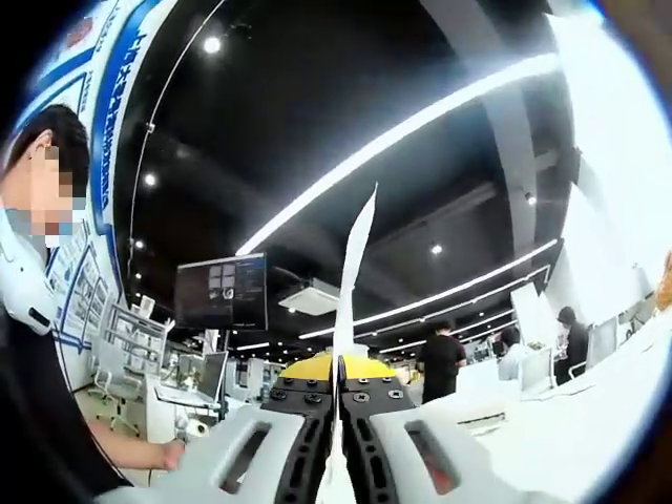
> is the point at (x=517, y=226) nearer to camera compared to the point at (x=425, y=120)
True or false?
False.
> Please tell me the depth of the point at (x=261, y=243) as seen from the camera. Give it in m. Number only.
3.06
> What's farther from the viewpoint: the point at (x=251, y=166) or the point at (x=433, y=195)?
point at (x=433, y=195)
